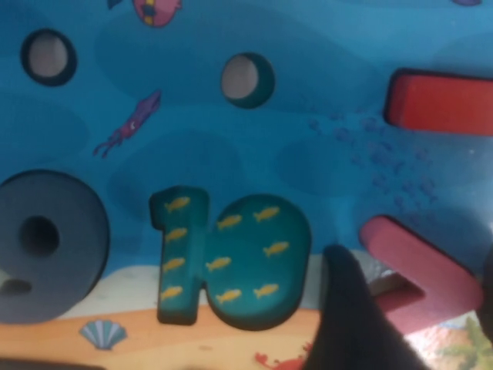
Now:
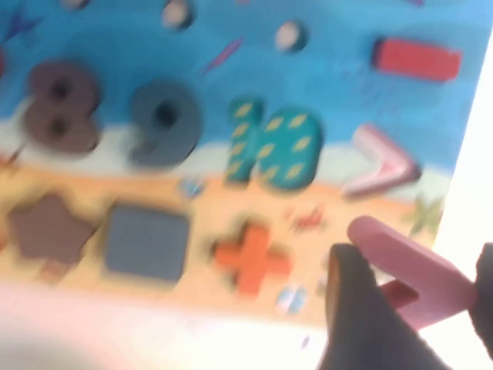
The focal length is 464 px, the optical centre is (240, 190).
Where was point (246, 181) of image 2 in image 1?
[193, 312]
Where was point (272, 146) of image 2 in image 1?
[227, 259]
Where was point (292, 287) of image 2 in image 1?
out of view
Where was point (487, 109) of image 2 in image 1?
out of view
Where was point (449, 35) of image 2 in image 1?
out of view
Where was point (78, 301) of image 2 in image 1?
out of view
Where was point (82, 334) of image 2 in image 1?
out of view
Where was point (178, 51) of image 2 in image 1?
[53, 122]
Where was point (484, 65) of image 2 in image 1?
out of view
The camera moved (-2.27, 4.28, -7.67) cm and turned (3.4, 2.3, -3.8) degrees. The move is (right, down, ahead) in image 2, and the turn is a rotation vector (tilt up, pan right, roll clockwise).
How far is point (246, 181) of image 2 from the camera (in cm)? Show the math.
Match in image 1: (193, 312)
Lens distortion: small
Corrected for the turn = (193, 312) rotated by (-3.4, -2.3, 3.8) degrees = (164, 339)
Shift in y = 339 - 181 = 158 px
Pixels from centre = 339 - 190 = 149 px
Depth = (focal length * move down - pixels from centre * move ahead) / shift = (464 * 4.28 - 149 * (-7.67)) / 158 = (1985.92 - (-1142.83)) / 158 = 3128.75 / 158 = 19.8 cm
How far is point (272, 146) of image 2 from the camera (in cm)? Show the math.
Match in image 1: (227, 259)
Lens distortion: small
Corrected for the turn = (227, 259) rotated by (-3.4, -2.3, 3.8) degrees = (203, 286)
Shift in y = 286 - 146 = 140 px
Pixels from centre = 286 - 190 = 96 px
Depth = (focal length * move down - pixels from centre * move ahead) / shift = (464 * 4.28 - 96 * (-7.67)) / 140 = (1985.92 - (-736.32)) / 140 = 2722.24 / 140 = 19.4 cm
